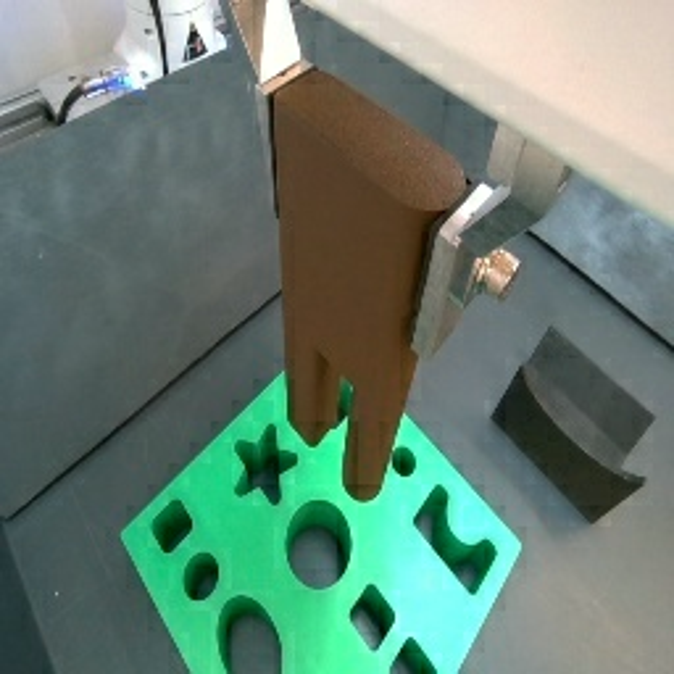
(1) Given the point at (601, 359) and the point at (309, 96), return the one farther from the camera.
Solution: The point at (601, 359), it's more distant.
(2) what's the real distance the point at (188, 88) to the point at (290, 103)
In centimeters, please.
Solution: They're about 34.9 centimeters apart.
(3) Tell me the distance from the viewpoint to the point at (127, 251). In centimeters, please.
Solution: Close to 40.3 centimeters.
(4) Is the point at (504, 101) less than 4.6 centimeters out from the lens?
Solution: no
